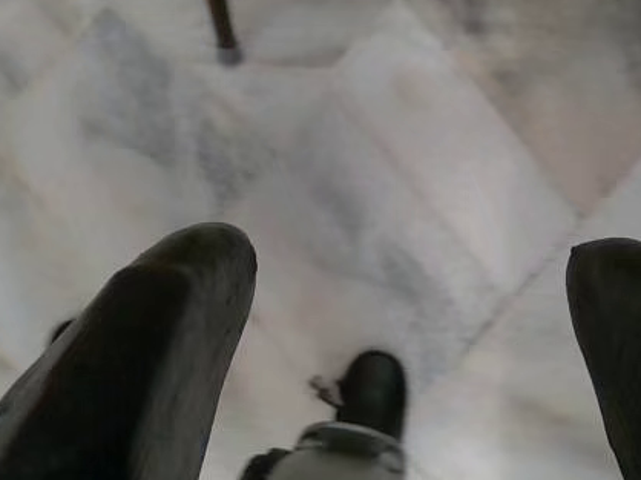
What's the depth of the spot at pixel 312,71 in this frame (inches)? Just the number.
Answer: 25.5
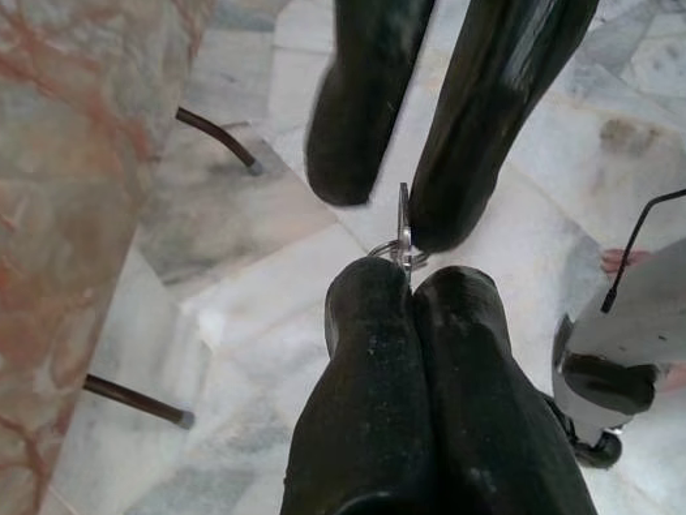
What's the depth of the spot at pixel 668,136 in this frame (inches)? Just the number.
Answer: 38.4
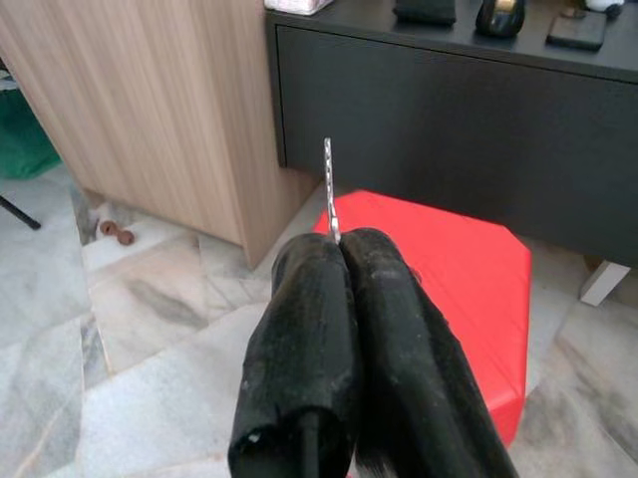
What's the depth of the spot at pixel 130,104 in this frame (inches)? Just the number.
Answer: 30.1
